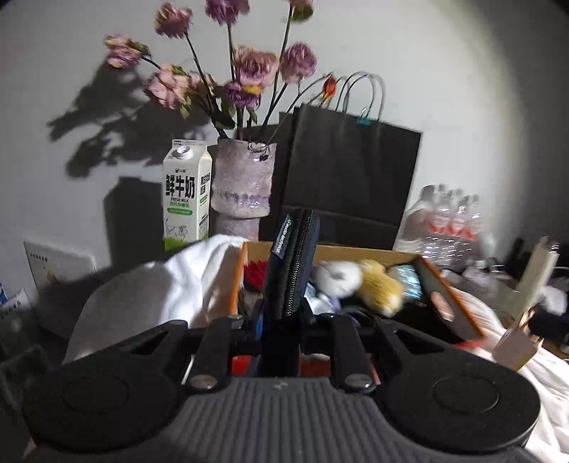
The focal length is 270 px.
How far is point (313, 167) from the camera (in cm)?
47.9
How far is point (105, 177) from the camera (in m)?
0.592
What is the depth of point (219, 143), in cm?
46.4
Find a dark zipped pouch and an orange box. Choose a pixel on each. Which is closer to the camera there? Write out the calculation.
Dark zipped pouch: at (290, 264), depth ≈ 12.8 cm
Orange box: at (448, 303), depth ≈ 34.6 cm
Depths: 12.8 < 34.6
Closer to the camera: dark zipped pouch
